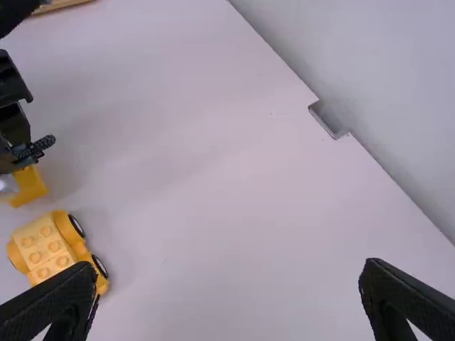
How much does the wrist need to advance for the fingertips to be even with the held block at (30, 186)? 173 mm.
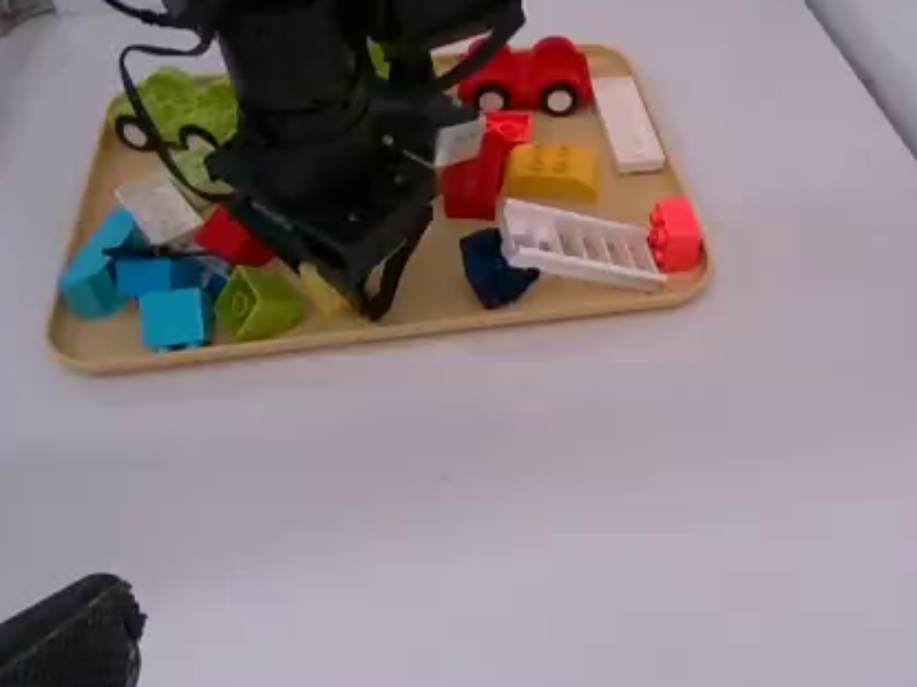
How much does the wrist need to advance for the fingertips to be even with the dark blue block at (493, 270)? 367 mm.
